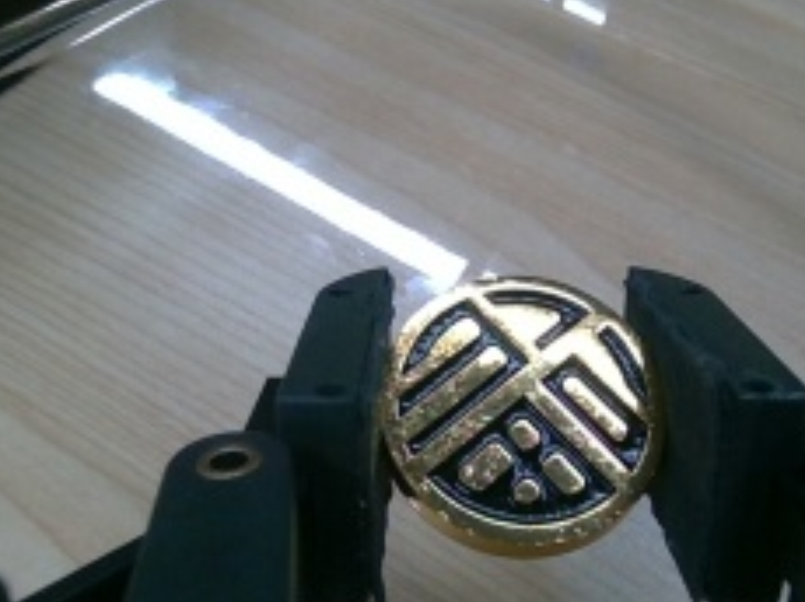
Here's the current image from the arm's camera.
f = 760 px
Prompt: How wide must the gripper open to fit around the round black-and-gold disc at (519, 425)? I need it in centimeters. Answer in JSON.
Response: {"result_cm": 2.8}

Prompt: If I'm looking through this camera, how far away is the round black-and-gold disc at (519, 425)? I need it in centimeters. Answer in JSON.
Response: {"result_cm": 7.9}

